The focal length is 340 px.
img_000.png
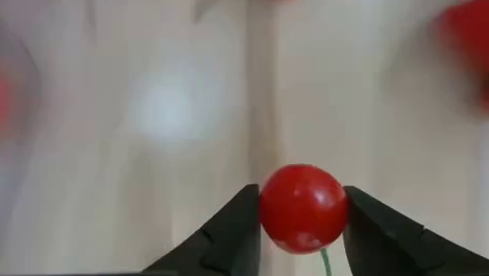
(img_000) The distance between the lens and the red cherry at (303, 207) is 3.5 inches.
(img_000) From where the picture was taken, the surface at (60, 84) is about 6.0 inches away.
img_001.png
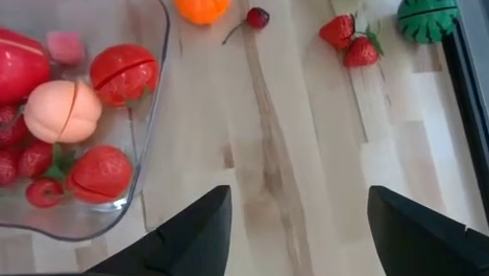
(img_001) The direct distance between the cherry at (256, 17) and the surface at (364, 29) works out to 5.1 inches.
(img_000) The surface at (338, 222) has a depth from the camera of 3.5 inches.
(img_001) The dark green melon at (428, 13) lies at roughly 13.1 inches from the camera.
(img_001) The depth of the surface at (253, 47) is 13.9 inches.
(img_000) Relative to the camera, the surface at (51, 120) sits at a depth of 6.0 inches.
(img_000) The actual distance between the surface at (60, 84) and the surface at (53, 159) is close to 1.3 inches.
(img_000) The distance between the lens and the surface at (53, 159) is 6.1 inches.
